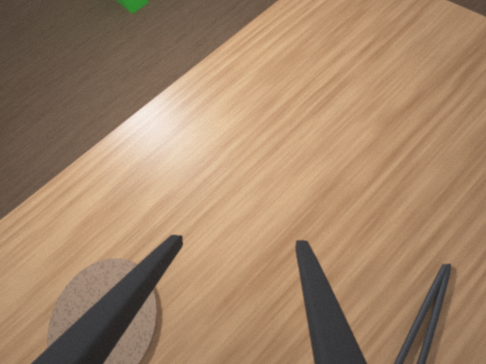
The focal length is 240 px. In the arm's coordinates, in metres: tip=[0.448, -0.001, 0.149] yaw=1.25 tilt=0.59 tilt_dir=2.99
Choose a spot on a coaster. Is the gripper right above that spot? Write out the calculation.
Coaster: at (90, 293)
Where the gripper would land: (258, 249)
Gap right in the picture ~ -0.138 m
Gap up in the picture ~ -0.039 m
Picture right, in the arm's axes = (cos(yaw), sin(yaw)) = (cos(1.25), sin(1.25)) = (0.315, 0.949)
Picture up, in the arm's axes = (-sin(yaw), cos(yaw)) = (-0.949, 0.315)
Move = gap right * picture right + gap up * picture up = -0.138 * (0.315, 0.949) + (-0.039) * (-0.949, 0.315) = (-0.006, -0.143) m
Goal = tip + move = (0.448, -0.001) + (-0.006, -0.143) = (0.442, -0.144) m
Distance to move = sqrt((-0.006)**2 + (-0.143)**2) = 0.143 m
Lined up (within 0.02 m)? 0.143 >= 0.02, so no
